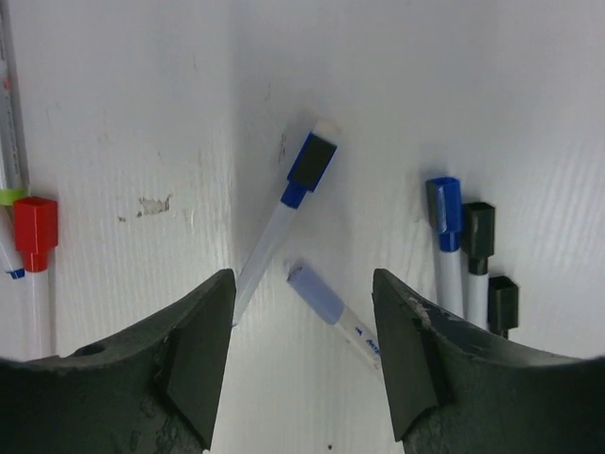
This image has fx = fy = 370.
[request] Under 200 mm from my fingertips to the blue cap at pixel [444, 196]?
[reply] Yes.
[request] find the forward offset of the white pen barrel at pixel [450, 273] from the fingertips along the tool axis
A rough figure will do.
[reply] 13 mm.
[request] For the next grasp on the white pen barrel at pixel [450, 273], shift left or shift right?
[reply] Right.
